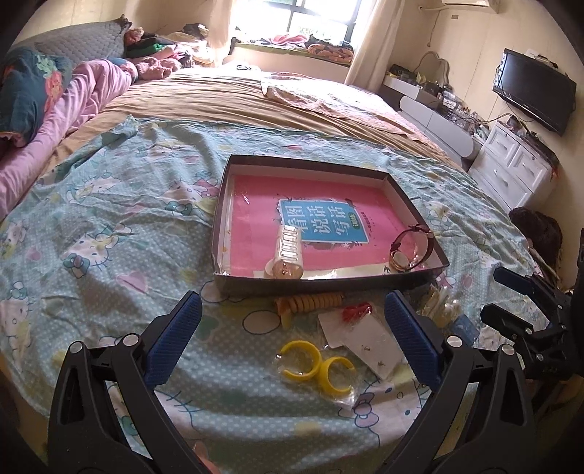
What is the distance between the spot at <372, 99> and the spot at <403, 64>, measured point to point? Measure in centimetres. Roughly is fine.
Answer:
166
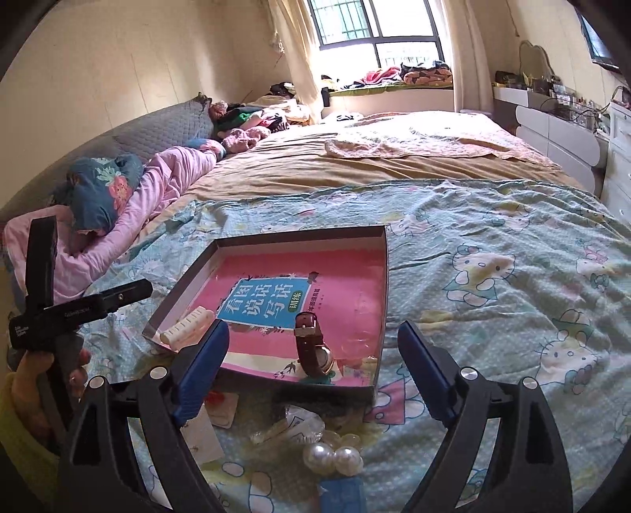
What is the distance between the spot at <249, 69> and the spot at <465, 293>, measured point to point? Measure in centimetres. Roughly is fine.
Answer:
321
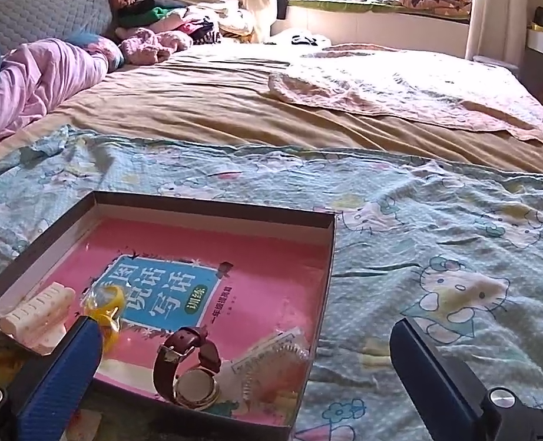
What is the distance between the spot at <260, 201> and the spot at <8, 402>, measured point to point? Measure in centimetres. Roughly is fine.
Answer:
41
